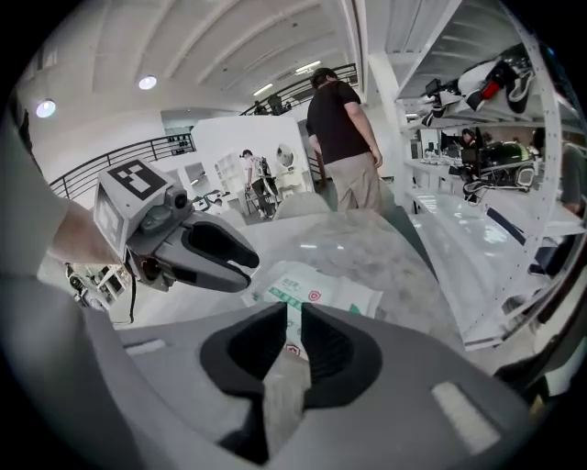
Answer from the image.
Query: Do you think pixel (167, 207) or pixel (255, 169) is closer to the camera?
Result: Pixel (167, 207) sits closer.
Query: At what distance from the camera does pixel (294, 161) appear? No need to be exact.
Result: I'd say 3.2 m.
Query: Locate any pack with one point.
Result: (321, 295)
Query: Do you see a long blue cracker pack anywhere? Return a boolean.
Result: False
